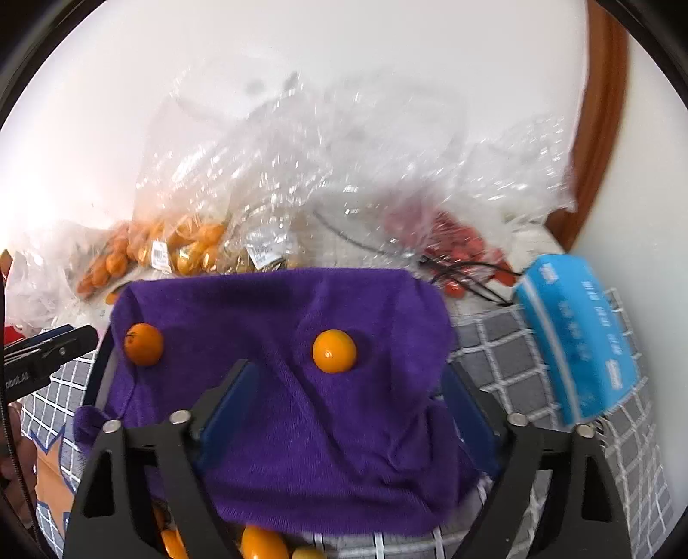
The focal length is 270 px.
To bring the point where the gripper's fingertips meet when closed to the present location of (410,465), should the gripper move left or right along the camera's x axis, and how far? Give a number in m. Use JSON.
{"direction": "right", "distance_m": 0.039}

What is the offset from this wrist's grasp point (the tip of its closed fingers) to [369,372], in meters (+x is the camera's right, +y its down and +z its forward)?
(0.015, 0.028, 0.078)

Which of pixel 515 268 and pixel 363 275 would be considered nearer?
pixel 363 275

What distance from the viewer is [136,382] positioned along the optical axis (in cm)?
19.3

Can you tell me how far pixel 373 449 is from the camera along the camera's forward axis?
166 millimetres

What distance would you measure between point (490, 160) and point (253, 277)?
1.021 feet

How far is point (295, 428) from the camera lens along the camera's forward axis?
180mm

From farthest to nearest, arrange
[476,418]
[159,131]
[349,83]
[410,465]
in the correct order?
1. [349,83]
2. [159,131]
3. [410,465]
4. [476,418]

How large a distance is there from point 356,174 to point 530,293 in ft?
0.635

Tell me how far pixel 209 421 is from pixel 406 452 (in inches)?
5.37

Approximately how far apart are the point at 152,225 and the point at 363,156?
0.949 feet

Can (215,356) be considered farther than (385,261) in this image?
No

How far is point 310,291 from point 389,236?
8.9 cm

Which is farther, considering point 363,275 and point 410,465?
point 363,275

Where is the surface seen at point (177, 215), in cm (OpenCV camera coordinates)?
(-21.5, -9.7, 27.1)

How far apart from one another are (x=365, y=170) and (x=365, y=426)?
192 mm

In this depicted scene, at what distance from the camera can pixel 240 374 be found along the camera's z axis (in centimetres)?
9.2

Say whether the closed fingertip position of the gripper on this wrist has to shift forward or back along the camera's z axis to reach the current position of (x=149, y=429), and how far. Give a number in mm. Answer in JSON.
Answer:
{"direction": "back", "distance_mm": 73}

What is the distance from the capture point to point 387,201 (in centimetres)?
19.9

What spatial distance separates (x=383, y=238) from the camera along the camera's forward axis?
0.245 metres

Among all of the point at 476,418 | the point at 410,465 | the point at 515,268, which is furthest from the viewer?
the point at 515,268

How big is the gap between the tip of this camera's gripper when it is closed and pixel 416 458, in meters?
0.085

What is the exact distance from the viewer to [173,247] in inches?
10.70

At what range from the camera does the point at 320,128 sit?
0.714 feet

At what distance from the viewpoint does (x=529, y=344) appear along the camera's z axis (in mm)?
201

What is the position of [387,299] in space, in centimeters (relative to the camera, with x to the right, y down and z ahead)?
(3.3, 0.6, 23.0)

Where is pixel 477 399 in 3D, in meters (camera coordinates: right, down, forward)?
(0.044, 0.037, 0.079)
